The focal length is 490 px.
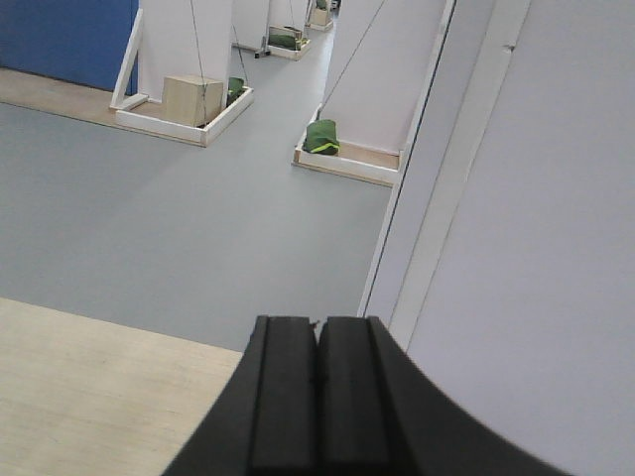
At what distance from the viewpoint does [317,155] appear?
280.1cm

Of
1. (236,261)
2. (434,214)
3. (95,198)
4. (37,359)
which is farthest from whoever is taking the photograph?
(95,198)

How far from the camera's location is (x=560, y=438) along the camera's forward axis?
0.62m

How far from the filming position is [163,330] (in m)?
1.47

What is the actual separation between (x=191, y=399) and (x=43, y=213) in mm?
1108

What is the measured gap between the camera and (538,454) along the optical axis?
2.072ft

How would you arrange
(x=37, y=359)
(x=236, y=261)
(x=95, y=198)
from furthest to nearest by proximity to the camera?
(x=95, y=198)
(x=236, y=261)
(x=37, y=359)

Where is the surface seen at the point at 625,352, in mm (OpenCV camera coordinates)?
(356, 146, 561)

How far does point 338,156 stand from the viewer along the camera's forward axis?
117.42 inches

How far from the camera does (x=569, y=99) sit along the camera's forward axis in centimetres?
45.5

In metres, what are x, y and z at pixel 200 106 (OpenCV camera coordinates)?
(-0.647, -0.684, 2.834)

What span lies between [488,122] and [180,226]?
5.582 ft

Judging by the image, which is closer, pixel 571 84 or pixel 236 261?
pixel 571 84

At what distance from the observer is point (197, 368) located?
1.34m

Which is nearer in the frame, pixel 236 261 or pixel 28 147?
pixel 236 261

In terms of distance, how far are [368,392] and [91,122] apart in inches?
121.39

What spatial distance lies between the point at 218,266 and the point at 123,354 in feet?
1.76

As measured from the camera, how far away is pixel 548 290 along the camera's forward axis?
0.54 metres

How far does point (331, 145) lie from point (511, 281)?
230.6 cm

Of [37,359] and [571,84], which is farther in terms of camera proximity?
[37,359]

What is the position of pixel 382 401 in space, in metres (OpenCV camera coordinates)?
(0.012, 0.030, 0.084)

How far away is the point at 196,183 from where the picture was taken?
238.9 centimetres

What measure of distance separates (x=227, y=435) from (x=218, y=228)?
2017 mm
